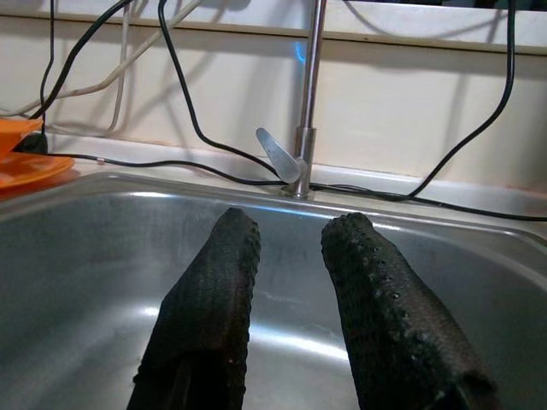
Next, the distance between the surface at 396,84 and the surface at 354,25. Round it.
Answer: 0.09 metres
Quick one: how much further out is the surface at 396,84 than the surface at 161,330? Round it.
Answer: 0.38 metres
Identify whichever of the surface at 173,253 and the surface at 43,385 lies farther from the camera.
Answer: The surface at 173,253
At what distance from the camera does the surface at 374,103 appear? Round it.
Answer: 0.45 metres
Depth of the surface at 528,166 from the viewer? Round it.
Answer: 0.44 metres
